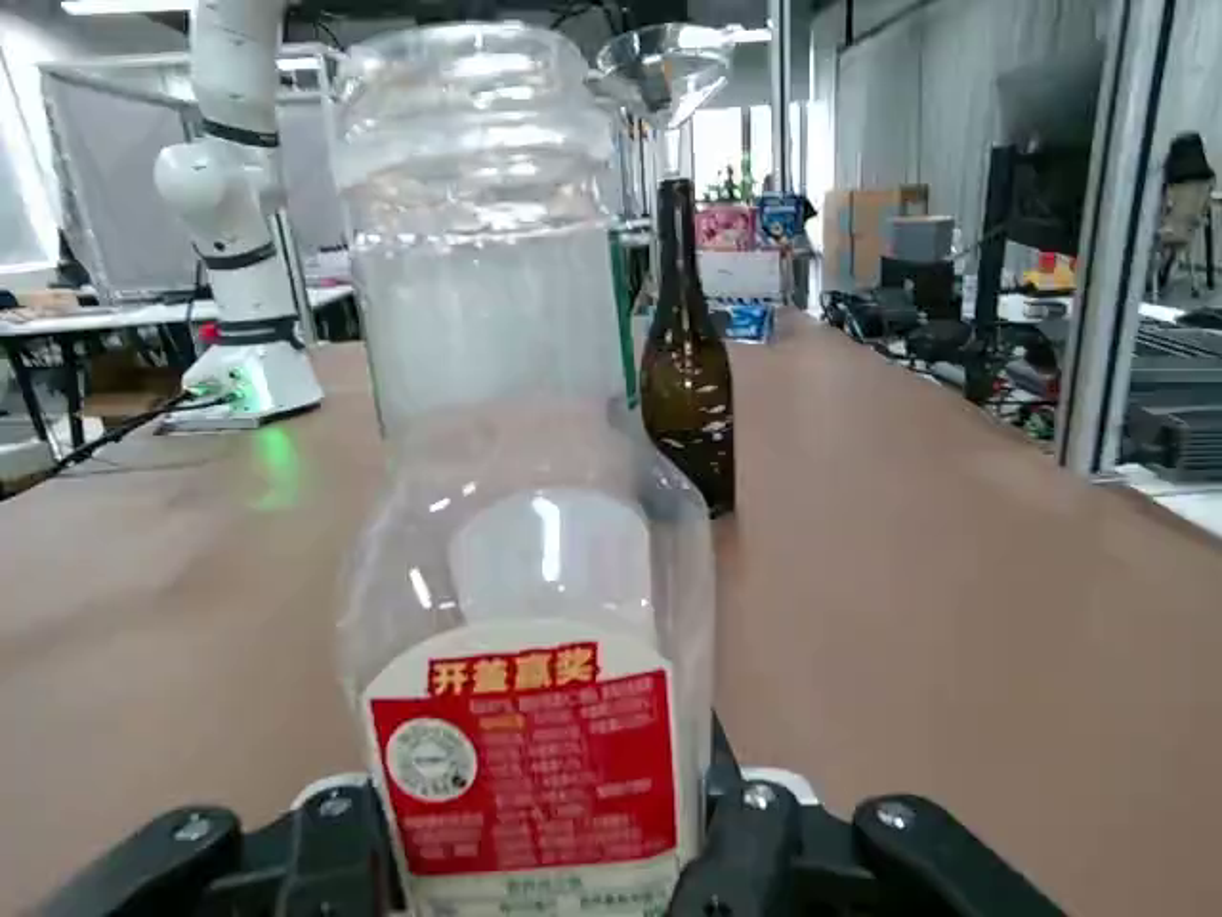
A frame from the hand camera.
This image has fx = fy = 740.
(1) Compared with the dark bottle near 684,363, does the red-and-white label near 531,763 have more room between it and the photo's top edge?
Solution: Yes
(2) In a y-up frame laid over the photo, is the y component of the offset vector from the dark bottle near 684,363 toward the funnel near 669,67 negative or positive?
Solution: Positive
